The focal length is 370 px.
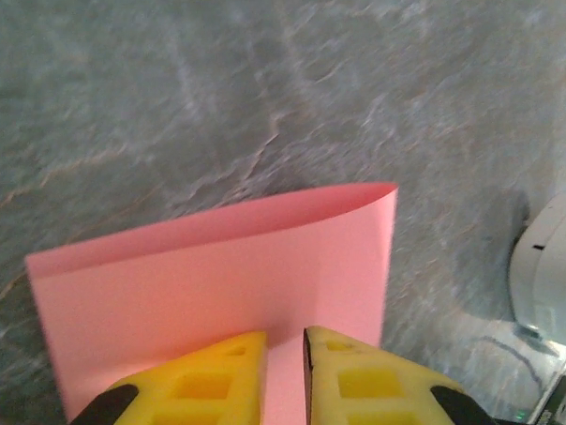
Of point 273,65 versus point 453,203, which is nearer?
point 273,65

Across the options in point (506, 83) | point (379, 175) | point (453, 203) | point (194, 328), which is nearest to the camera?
point (194, 328)

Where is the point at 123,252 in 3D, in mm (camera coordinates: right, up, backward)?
(-34, -9, -78)

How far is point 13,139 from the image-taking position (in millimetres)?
64

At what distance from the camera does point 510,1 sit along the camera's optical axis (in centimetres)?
19.5

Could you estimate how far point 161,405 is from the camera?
6.0 centimetres

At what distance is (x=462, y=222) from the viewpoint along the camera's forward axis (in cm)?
19.1

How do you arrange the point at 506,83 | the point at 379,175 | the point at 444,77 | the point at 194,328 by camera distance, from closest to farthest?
the point at 194,328 < the point at 379,175 < the point at 444,77 < the point at 506,83

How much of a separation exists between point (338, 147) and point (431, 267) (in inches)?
3.48

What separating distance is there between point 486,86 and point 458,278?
0.332 feet

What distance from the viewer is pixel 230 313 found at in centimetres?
9.6

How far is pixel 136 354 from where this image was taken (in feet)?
0.269

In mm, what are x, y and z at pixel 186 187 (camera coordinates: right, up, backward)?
(-23, 6, -88)

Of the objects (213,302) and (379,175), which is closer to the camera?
(213,302)

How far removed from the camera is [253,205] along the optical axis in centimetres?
10.0

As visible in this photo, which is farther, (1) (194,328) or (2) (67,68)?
(1) (194,328)

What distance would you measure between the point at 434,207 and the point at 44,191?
0.152 m

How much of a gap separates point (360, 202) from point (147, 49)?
82 mm

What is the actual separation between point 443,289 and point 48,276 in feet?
0.569

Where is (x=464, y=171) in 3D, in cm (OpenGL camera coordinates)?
(9.1, 2.1, -18.4)

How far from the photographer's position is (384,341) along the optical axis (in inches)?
6.12

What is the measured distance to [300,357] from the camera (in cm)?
11.6

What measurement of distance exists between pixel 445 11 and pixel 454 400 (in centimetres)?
15.5
